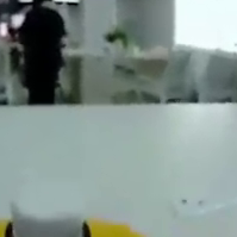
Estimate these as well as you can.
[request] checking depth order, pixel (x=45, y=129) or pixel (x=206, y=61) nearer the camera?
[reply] Pixel (x=45, y=129).
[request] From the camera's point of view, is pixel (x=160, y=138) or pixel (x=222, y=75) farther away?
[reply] Pixel (x=222, y=75).
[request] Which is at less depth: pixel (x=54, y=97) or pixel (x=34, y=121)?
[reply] Pixel (x=34, y=121).
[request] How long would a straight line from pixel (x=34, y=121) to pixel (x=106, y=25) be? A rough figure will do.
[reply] About 511 cm.
